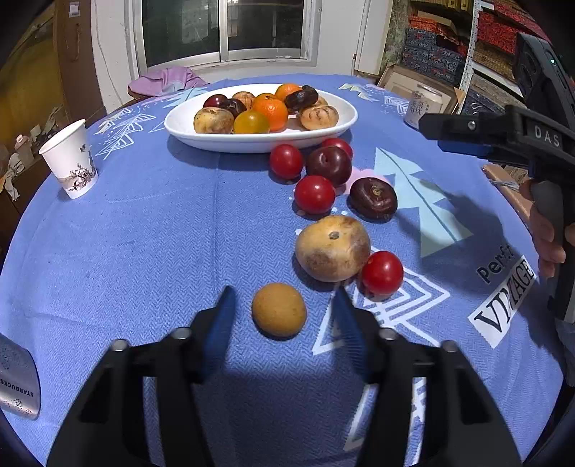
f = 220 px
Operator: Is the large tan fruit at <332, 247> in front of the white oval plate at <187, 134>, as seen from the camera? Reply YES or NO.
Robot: YES.
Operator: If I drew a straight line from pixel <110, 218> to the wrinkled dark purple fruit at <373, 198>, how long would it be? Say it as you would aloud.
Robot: Twenty-three centimetres.
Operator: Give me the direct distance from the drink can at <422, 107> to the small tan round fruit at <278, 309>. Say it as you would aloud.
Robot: Forty-two centimetres.
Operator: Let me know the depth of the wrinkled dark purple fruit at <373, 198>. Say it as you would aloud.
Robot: Sixteen centimetres.
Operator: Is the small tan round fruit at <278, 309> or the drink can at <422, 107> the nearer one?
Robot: The small tan round fruit.
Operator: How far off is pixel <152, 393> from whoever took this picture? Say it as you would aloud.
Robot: Eight centimetres.
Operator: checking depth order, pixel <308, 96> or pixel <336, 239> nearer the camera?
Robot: Pixel <336, 239>.
